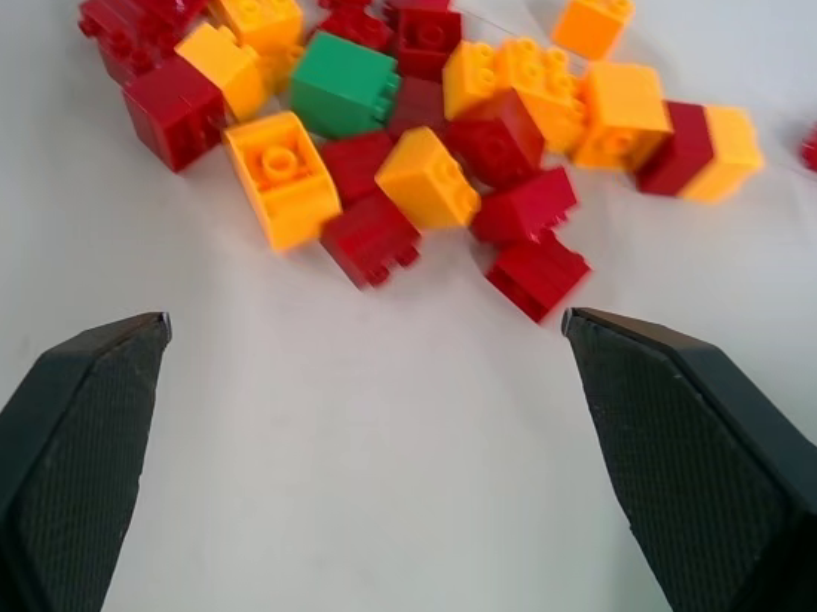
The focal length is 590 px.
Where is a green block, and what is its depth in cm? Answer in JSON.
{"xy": [345, 82], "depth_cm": 23.6}
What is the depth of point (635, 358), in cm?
8.2
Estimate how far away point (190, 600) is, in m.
0.186
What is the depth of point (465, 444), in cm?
21.3
